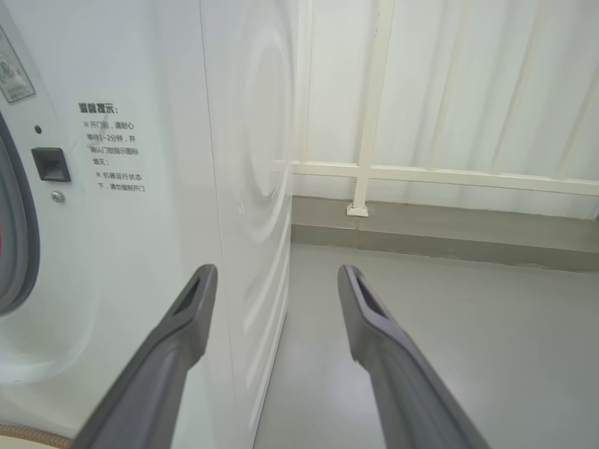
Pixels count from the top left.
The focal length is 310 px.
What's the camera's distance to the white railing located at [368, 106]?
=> Looks like 89.2 cm.
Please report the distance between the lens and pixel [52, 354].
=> Its depth is about 25.8 cm.
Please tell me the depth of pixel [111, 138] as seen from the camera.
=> It's about 14.2 cm away.
